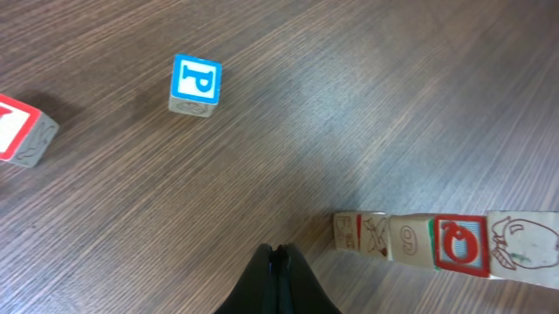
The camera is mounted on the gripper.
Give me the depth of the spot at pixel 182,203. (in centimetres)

approx. 19.6 cm

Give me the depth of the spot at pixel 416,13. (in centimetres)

approx. 33.2 cm

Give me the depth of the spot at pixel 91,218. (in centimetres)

approx. 17.3 cm

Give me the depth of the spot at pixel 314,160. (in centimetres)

approx. 24.4 cm

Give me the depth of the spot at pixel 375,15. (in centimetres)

approx. 30.3 cm

